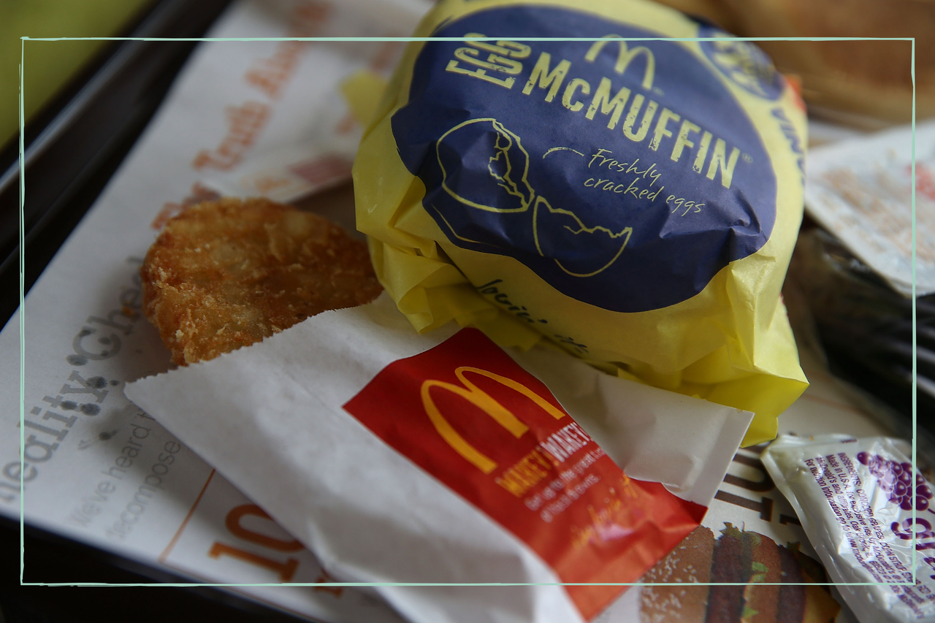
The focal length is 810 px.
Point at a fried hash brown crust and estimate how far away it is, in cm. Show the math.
Pixel: (247, 275)
Edges: (144, 293), (368, 255)
Size in the image = sqrt((368 - 144)^2 + (293 - 255)^2) = 227 px
Actual size ≈ 6.3 cm
Depth = focal length * actual size / size in the image = 810 * 6.3 / 227 = 22.5 cm
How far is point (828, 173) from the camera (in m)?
0.28
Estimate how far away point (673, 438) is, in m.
0.21
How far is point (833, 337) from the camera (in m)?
0.26
